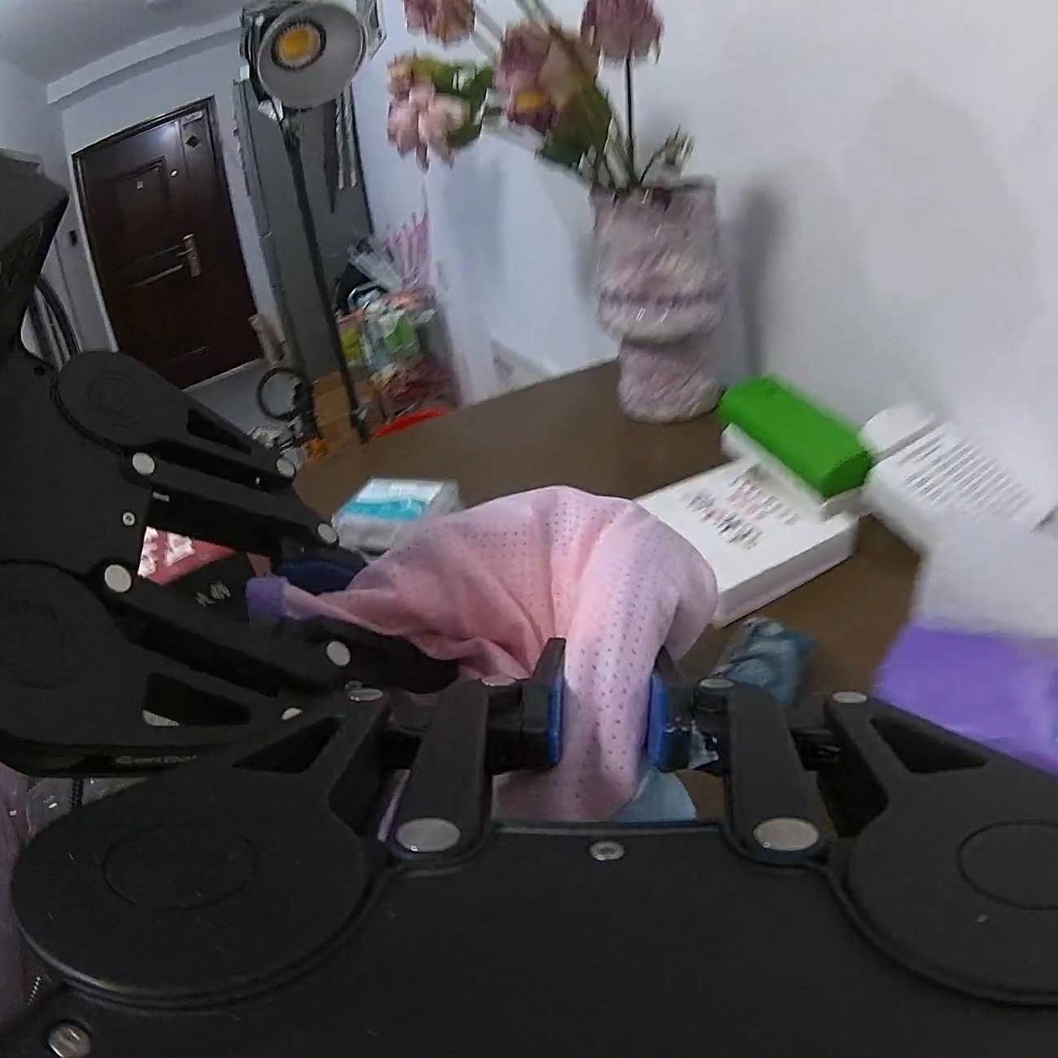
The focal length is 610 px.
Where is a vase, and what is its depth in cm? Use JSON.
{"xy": [662, 269], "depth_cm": 52.4}
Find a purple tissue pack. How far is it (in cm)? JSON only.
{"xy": [1010, 696], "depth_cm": 21.4}
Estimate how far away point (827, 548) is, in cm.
39.3
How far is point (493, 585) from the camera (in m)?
0.154
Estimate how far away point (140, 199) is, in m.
2.883
